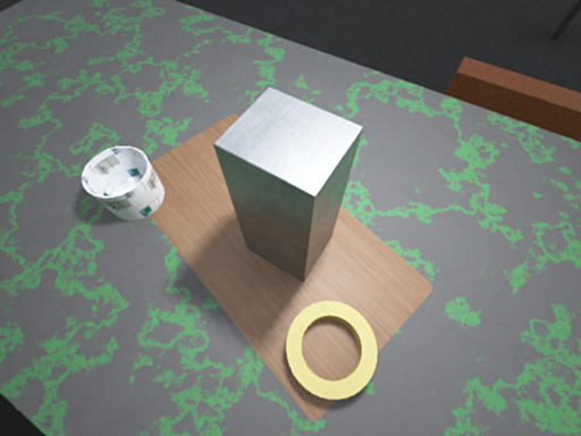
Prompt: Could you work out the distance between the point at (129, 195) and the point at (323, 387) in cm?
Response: 36.5

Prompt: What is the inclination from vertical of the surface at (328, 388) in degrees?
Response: 90

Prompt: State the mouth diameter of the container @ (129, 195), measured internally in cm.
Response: 9.1

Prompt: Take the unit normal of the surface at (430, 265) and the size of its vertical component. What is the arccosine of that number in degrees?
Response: 0

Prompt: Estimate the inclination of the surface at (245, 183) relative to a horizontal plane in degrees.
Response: 90

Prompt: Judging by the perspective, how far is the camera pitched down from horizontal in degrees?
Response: 61

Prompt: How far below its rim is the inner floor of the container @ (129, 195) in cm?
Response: 7.0

